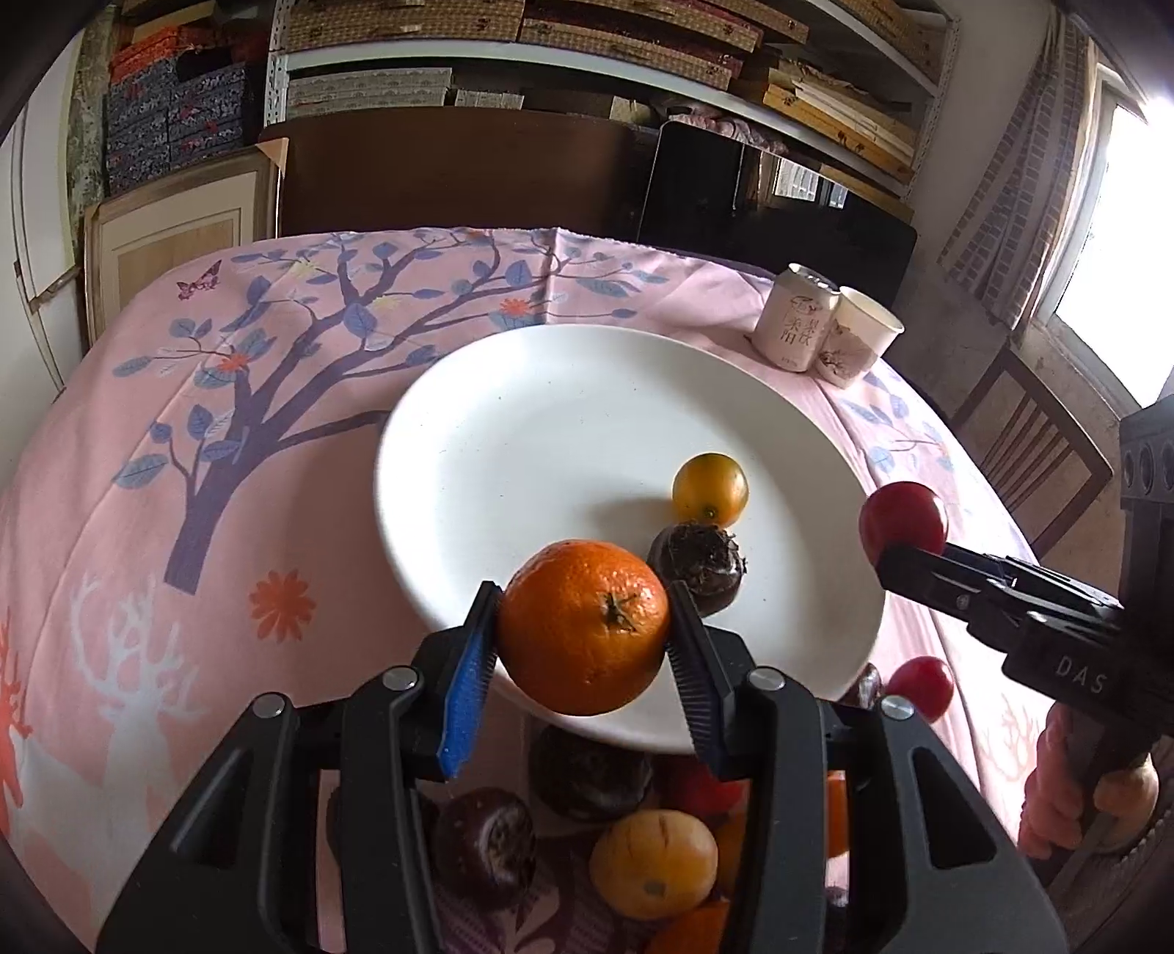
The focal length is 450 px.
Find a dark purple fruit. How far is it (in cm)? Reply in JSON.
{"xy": [585, 780], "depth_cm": 12.3}
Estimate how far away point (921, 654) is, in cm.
19.7
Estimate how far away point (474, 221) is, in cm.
91.4
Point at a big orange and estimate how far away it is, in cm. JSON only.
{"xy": [585, 610], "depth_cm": 9.5}
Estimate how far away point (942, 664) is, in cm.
15.8
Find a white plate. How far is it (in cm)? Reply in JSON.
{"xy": [532, 439], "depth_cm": 24.1}
